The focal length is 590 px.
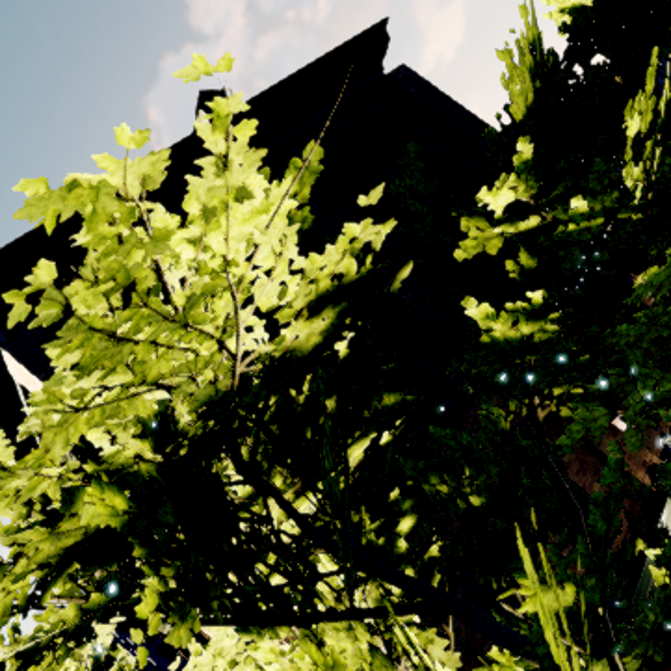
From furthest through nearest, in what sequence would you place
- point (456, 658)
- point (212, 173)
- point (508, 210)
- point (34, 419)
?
point (508, 210) → point (456, 658) → point (34, 419) → point (212, 173)

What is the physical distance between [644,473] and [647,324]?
4163 millimetres

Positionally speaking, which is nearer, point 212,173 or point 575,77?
point 212,173

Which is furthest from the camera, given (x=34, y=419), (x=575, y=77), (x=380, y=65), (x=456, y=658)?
(x=380, y=65)

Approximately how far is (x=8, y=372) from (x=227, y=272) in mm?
8551

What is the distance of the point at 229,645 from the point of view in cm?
580

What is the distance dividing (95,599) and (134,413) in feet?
5.45

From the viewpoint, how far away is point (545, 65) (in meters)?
8.50

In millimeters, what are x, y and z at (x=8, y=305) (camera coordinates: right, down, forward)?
(-4714, -417, 8479)

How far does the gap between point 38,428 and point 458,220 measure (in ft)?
22.1

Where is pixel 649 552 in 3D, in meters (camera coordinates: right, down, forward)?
(2.69, 1.88, 5.10)

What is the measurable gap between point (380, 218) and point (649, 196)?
5.89m

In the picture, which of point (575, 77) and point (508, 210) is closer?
point (508, 210)

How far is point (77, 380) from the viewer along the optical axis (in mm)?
2357

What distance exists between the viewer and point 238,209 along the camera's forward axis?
234 centimetres

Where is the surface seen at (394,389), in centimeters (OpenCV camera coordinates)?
(61, 57, 617)

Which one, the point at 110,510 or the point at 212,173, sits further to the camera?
the point at 110,510

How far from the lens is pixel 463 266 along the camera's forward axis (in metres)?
11.9

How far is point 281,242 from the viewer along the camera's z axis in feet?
8.54

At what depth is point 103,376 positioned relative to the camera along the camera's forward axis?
2431 mm

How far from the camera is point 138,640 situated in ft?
8.37

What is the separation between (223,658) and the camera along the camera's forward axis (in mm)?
5699

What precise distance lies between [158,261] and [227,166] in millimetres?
440
